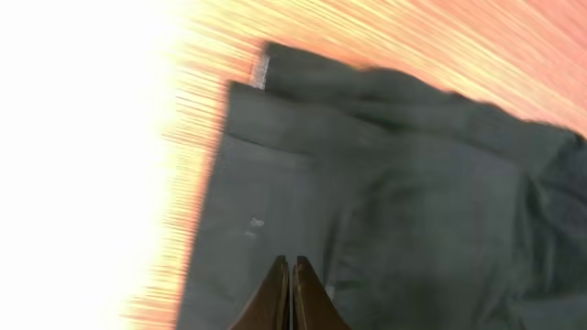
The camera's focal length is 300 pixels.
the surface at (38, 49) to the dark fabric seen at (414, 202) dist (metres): 0.255
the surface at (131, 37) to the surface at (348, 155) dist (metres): 0.151
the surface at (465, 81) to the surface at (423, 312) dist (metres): 0.192
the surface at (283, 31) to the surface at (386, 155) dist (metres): 0.111
